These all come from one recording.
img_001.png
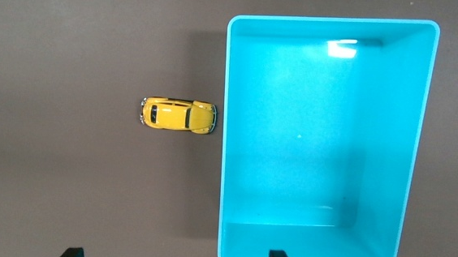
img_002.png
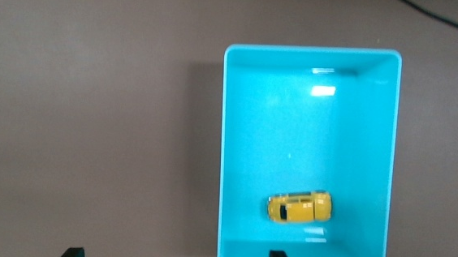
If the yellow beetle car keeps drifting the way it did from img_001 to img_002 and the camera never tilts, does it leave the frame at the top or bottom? bottom
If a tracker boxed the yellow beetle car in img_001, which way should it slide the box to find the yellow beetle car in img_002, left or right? right
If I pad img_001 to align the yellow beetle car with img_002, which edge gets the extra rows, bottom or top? top
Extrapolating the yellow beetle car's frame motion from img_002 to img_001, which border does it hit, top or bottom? top
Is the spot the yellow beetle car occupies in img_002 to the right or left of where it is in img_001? right
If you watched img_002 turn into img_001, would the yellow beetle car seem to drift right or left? left
